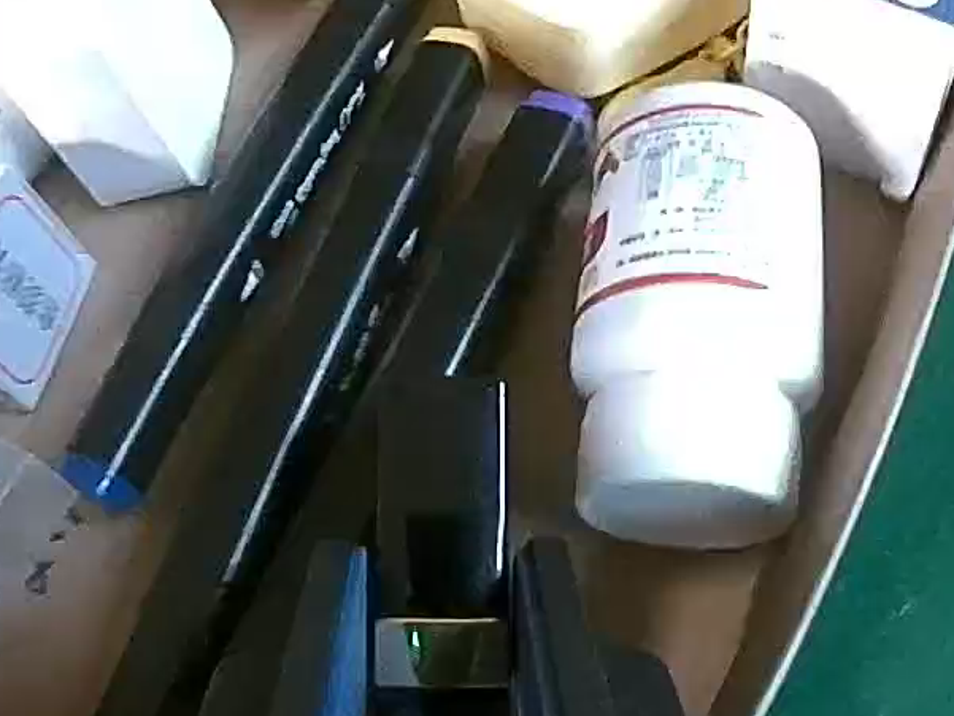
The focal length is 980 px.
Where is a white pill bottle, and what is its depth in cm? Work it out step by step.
Location: (699, 327)
Edge pixels: (576, 309), (823, 321)
Span in pixels = √((823 − 576)² + (321 − 309)²) = 247 px
Real span ≈ 3.1 cm
Distance = focal length × real span / span in pixels = 980 × 3.1 / 247 = 12.3 cm
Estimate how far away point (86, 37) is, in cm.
15.2
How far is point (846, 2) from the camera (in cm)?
12.9
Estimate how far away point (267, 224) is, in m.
0.15
